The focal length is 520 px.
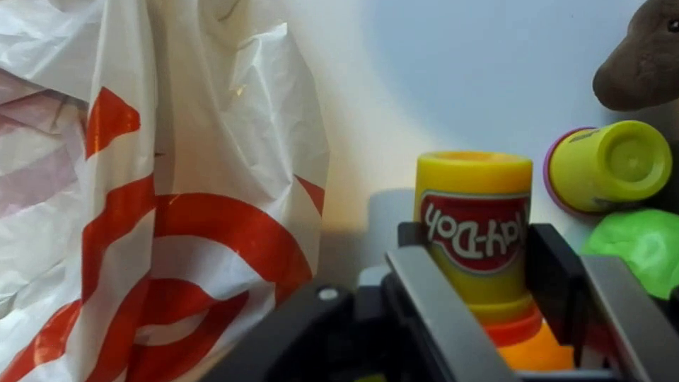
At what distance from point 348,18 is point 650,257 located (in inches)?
8.18

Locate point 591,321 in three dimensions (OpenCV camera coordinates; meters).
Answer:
(0.063, 0.033, 0.126)

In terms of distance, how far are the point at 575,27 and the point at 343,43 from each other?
0.455 ft

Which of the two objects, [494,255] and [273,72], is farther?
[273,72]

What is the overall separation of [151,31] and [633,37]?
0.242 m

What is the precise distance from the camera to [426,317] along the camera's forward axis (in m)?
0.099

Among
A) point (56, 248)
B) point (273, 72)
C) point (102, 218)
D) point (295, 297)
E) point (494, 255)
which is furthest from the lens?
point (56, 248)

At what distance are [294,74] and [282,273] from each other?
10.1 centimetres

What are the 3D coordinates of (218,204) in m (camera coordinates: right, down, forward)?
(-0.059, 0.006, 0.259)

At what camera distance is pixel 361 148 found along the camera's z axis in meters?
0.303

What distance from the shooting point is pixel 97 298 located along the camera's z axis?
9.18 inches

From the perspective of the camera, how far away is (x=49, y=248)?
30.3 cm

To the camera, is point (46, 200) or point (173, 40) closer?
point (173, 40)

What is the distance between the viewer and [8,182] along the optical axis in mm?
311

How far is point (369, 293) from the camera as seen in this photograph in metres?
0.128

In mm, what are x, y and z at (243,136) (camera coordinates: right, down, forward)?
(-46, -26, 257)

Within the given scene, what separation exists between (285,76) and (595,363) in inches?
7.73

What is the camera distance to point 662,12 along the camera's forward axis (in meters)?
0.250

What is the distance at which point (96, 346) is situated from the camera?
23.7cm

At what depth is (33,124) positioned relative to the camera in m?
0.310

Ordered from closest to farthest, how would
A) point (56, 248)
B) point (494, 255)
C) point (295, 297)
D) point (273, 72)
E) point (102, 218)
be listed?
point (295, 297) < point (494, 255) < point (102, 218) < point (273, 72) < point (56, 248)

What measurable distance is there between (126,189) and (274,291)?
79 millimetres

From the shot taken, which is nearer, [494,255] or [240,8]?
[494,255]
